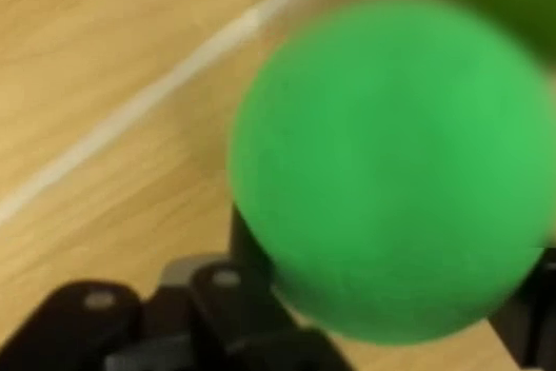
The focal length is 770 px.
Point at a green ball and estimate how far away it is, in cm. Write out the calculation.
Position in the image: (400, 134)
Edges: (254, 238), (554, 95)
Size in pixels = sqrt((554 - 254)^2 + (238 - 95)^2) = 332 px
Real size: about 5.8 cm
Depth = focal length * real size / size in pixels = 770 * 5.8 / 332 = 13.5 cm
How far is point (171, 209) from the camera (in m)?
0.189
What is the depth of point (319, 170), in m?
0.131
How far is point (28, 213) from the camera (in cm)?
18.6
